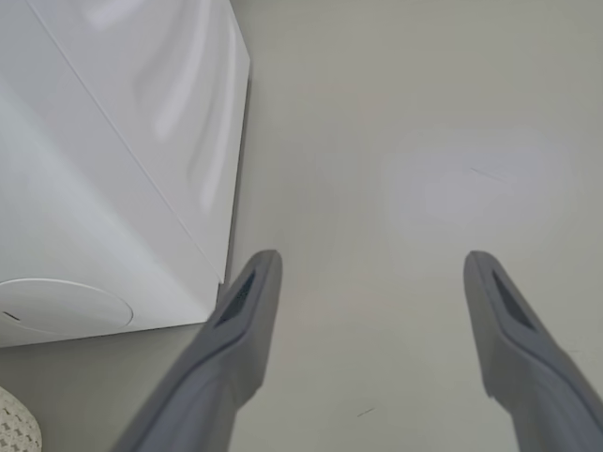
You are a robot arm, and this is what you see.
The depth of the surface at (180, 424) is 0.067 m.
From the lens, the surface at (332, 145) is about 0.537 m away.
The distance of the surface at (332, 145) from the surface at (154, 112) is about 0.236 m.
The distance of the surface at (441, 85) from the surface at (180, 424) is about 0.557 m.
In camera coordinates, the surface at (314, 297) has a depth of 0.431 m.
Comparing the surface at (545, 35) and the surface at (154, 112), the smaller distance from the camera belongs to the surface at (154, 112).
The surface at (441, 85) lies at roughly 0.551 m from the camera.
